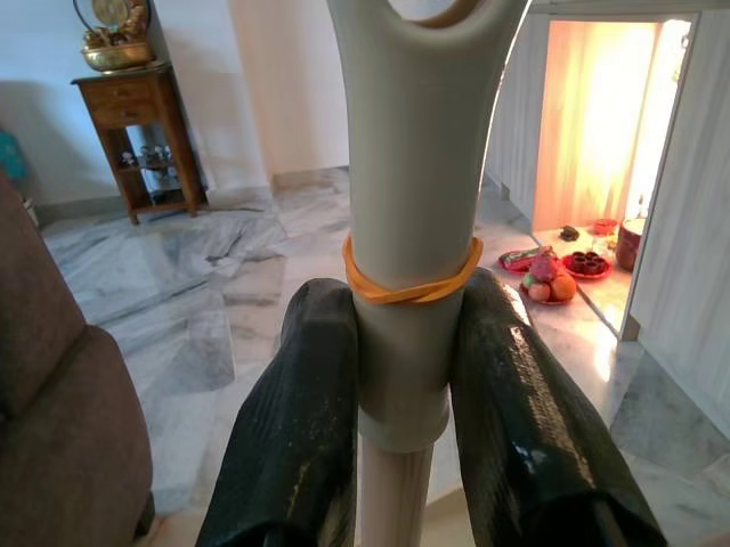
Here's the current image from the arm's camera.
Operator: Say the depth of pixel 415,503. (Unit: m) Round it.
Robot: Its depth is about 0.12 metres.
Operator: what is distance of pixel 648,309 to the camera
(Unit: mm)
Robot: The camera is 1102 millimetres from pixel 648,309.
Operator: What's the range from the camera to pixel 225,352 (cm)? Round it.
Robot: Roughly 135 centimetres from the viewpoint.
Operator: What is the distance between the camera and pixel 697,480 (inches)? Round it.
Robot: About 35 inches from the camera.
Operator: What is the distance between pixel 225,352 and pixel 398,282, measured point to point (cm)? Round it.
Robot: It's about 137 centimetres.
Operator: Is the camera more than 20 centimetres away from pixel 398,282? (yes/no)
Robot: No.
